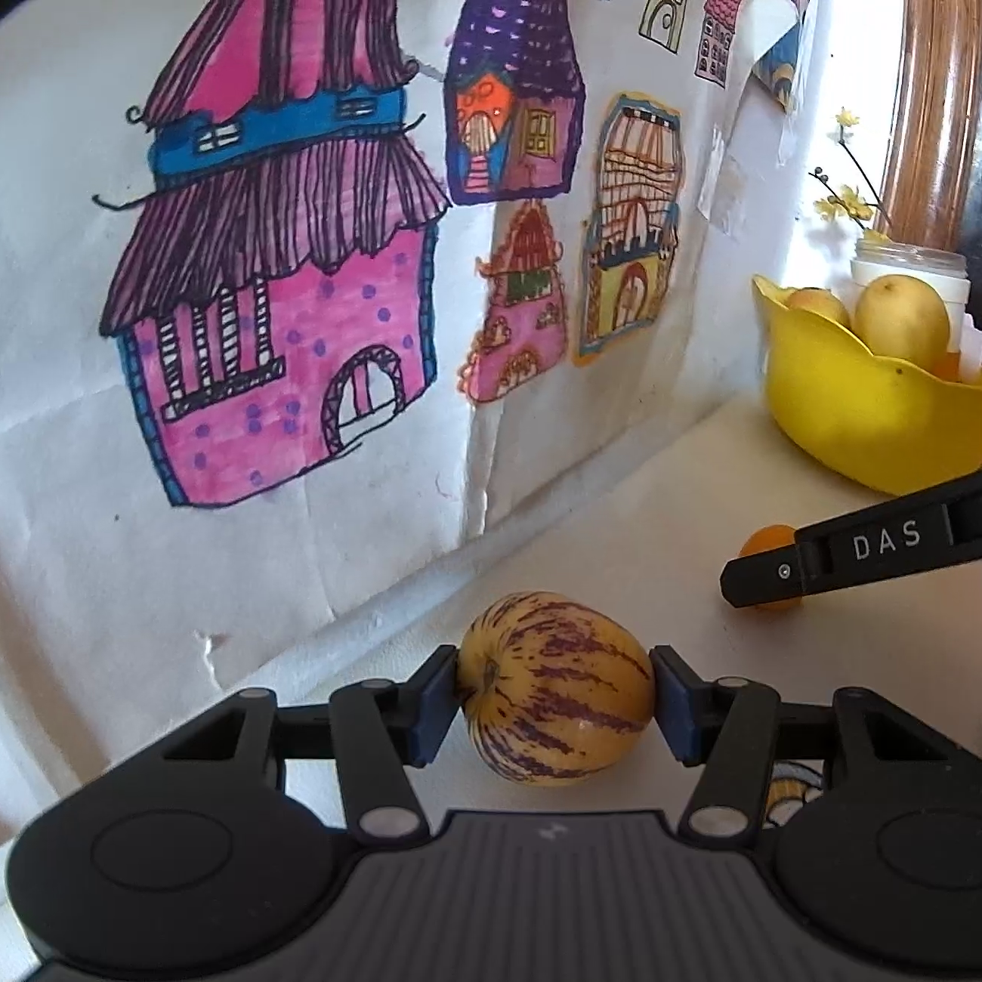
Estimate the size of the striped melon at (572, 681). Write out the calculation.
Physical span ≈ 4.6 cm
Endpoints: (462, 704), (651, 666)
Apparent span = √((651 - 462)² + (704 - 666)²) = 193 px
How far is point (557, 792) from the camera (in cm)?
14.5
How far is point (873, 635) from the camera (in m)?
0.22
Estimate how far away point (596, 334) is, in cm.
19.6
